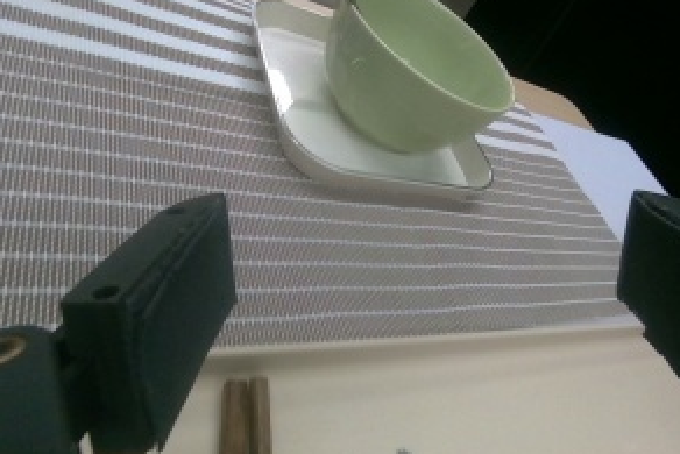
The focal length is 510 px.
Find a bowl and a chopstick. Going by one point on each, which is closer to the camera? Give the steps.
Bowl: pixel (415, 75), depth ≈ 24.9 cm
Chopstick: pixel (245, 413), depth ≈ 16.3 cm
Compare the depths: 16.3 < 24.9
Closer: chopstick
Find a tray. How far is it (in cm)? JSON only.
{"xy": [331, 152], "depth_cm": 28.2}
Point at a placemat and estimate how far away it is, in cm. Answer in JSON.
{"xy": [78, 103], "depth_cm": 21.6}
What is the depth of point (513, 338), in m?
0.25
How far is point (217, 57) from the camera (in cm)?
28.9
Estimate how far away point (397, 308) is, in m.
0.24
